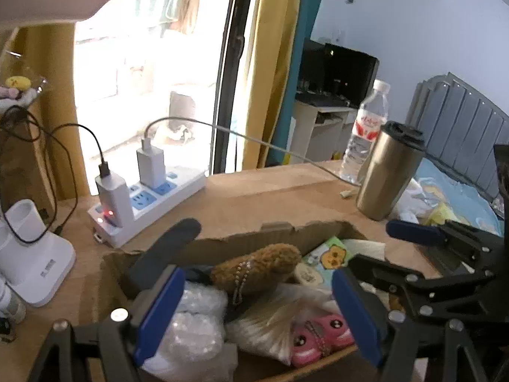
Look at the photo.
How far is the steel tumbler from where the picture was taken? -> The steel tumbler has a depth from the camera of 31.1 centimetres.
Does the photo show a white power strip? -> yes
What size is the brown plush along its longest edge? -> At its longest, the brown plush measures roughly 7.3 centimetres.
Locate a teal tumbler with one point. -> This image doesn't seem to have a teal tumbler in it.
